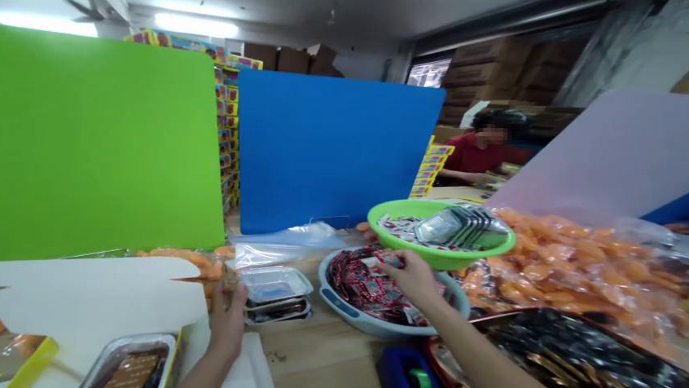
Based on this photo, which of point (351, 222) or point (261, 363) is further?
point (351, 222)

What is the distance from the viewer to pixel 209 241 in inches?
24.82

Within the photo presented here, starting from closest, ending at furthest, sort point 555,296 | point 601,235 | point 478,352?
point 478,352 → point 555,296 → point 601,235

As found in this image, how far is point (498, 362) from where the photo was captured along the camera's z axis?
301 mm

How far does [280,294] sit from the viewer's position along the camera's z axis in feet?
1.497

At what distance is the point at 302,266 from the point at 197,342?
371mm

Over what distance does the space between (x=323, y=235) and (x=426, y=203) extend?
34.3 cm

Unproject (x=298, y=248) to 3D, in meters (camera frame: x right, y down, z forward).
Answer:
(-0.139, 0.221, 0.751)

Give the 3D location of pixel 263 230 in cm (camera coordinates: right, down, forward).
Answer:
(-26.5, 15.9, 79.3)

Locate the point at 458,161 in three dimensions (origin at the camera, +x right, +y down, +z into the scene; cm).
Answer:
(78.9, -30.0, 214.0)

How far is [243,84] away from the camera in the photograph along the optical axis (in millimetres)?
585

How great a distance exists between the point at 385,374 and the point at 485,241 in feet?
1.327

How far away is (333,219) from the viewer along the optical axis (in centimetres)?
91.3

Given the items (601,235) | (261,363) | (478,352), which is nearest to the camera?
(478,352)

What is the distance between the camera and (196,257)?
1.837ft

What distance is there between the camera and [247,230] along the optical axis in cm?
77.9

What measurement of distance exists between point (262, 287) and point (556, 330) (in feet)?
1.894

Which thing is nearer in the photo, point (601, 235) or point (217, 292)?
point (217, 292)

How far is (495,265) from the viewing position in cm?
75.9

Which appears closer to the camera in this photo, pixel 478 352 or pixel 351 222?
pixel 478 352

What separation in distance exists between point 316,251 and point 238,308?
1.457 feet

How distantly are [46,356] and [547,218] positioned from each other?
1.207 meters

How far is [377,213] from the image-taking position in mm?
749
